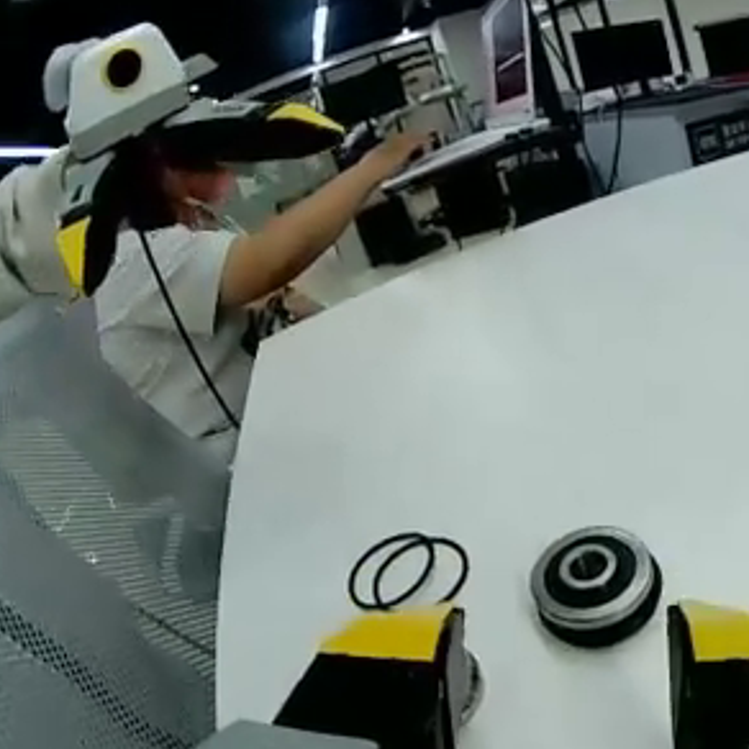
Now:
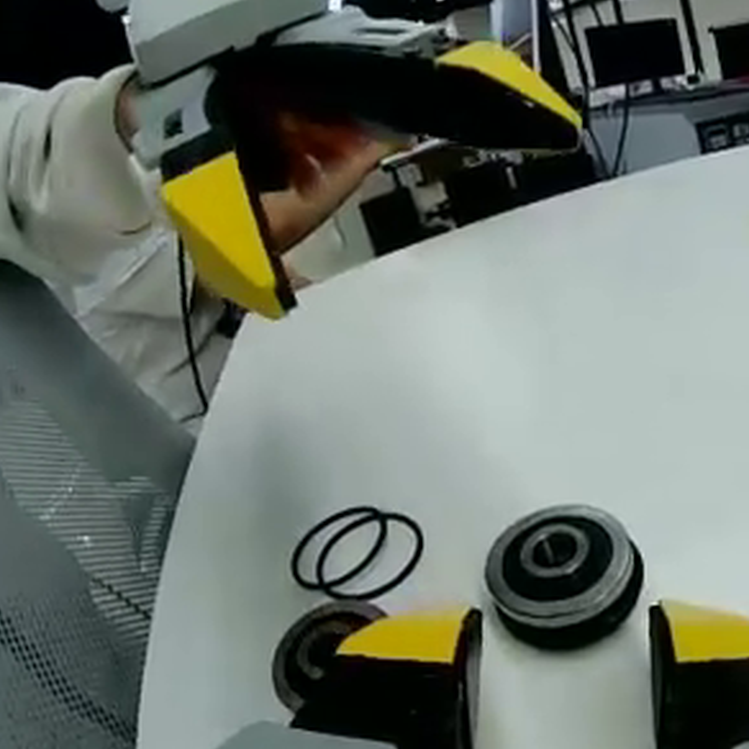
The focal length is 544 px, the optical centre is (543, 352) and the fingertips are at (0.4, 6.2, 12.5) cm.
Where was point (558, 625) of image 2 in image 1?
[592, 627]
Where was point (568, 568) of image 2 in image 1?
[599, 580]
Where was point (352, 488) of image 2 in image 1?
[394, 514]
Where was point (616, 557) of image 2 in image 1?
[639, 570]
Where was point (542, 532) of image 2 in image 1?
[577, 550]
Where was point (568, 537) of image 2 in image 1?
[598, 554]
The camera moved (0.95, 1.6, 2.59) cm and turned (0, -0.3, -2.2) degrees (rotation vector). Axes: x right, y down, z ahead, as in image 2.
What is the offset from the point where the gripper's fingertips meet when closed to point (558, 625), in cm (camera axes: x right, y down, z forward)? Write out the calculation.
Match in image 1: (592, 627)
Lens distortion: too large to triangulate
Estimated depth ≈ 12.4 cm
Right of the camera ≈ 0.4 cm
Down from the camera ≈ 6.8 cm
Offset = (right, down, depth) − fingertips = (0.4, 6.8, 12.4) − (0.4, 6.2, 12.5) = (0.0, 0.6, -0.1) cm
Is that point where the fingertips would close? yes
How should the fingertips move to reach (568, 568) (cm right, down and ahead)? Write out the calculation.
Match in image 1: (599, 580)
Lens distortion: too large to triangulate
Estimated depth ≈ 13.2 cm
Right of the camera ≈ 0.6 cm
Down from the camera ≈ 5.5 cm
Offset = (right, down, depth) − fingertips = (0.6, 5.5, 13.2) − (0.4, 6.2, 12.5) = (0.2, -0.7, 0.7) cm
Is that point where the fingertips would close? maybe
